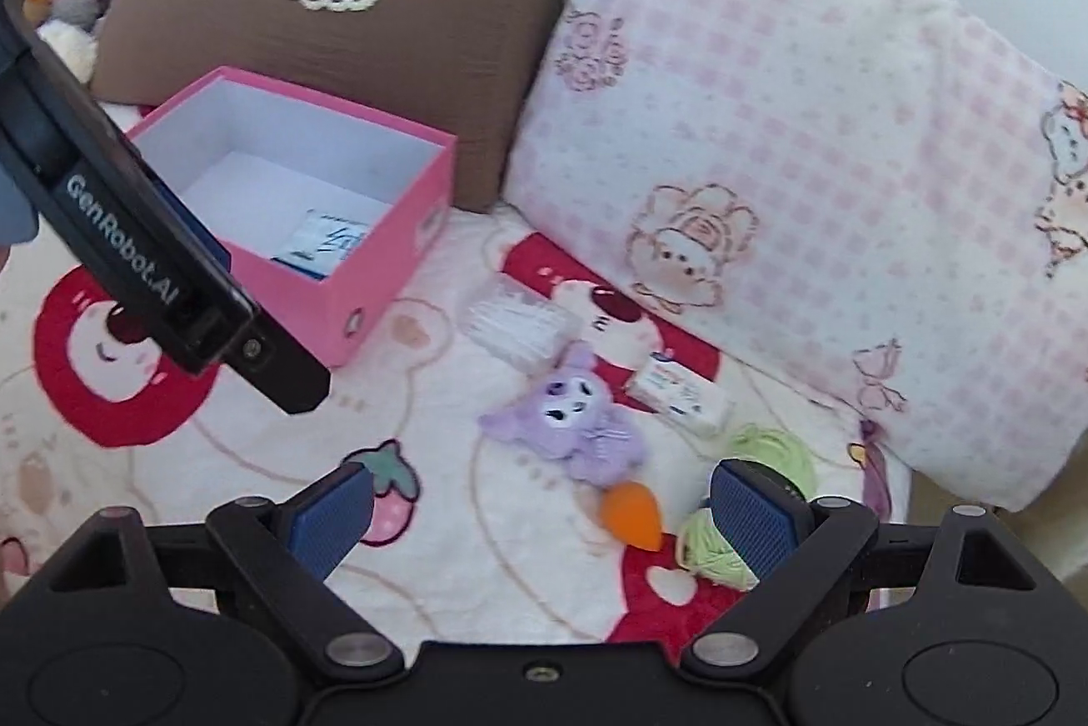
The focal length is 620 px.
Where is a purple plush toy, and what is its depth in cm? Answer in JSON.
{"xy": [571, 421], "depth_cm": 45.2}
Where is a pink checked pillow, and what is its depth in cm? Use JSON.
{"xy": [776, 135], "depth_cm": 45.6}
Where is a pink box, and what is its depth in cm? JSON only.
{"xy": [257, 153], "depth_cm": 62.6}
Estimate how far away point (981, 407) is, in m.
0.459
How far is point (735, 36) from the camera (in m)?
0.429
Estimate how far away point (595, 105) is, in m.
0.510
